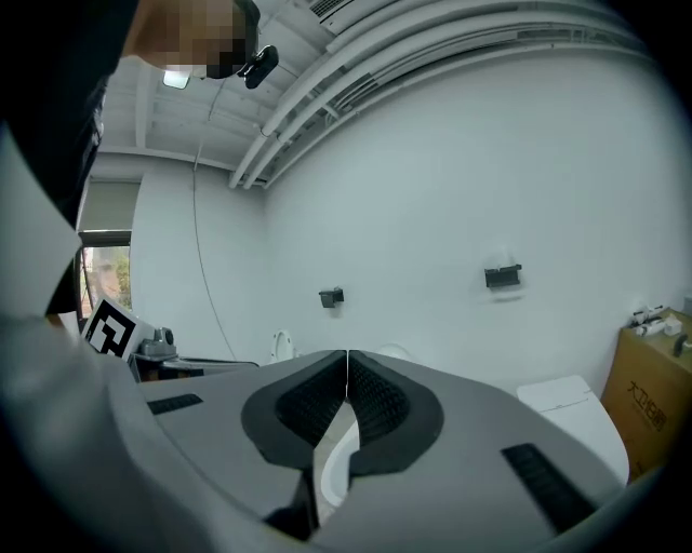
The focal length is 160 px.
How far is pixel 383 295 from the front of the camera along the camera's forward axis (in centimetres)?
107.7

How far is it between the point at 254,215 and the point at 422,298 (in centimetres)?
214.8

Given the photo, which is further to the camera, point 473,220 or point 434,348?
point 434,348

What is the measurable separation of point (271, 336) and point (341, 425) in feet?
4.241

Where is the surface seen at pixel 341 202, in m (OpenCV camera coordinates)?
(-0.044, -0.552, 1.248)

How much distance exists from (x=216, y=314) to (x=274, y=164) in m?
2.061

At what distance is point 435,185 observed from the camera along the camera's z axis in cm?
82.3

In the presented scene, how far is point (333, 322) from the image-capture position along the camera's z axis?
1.371 m

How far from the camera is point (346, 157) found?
1186 millimetres

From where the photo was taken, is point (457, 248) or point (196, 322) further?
point (196, 322)

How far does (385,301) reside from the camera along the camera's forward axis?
107.1 cm

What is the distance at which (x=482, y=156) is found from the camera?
0.633m

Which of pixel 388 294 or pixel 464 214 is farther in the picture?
pixel 388 294

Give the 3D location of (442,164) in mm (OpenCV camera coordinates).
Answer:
(559, -625, 777)

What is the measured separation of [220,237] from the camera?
1.593 meters

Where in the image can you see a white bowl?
(333, 467)

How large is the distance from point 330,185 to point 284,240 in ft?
2.667

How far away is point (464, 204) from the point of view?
0.740 m
